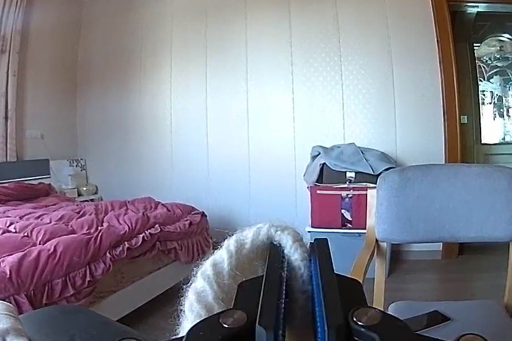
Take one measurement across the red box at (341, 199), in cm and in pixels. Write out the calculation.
Physical span ≈ 27.5 cm
Edges: (341, 184), (341, 227)
Span in the image = 227 − 184 = 43 px
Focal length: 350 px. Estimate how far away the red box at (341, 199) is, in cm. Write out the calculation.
Depth = focal length × physical span / span in the image = 350 × 27.5 / 43 = 223.8 cm
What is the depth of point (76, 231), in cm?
137.7
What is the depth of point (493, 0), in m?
2.15
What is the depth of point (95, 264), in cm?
123.9
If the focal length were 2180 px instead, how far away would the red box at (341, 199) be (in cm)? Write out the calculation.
Depth = focal length × physical span / span in the image = 2180 × 27.5 / 43 = 1394.2 cm
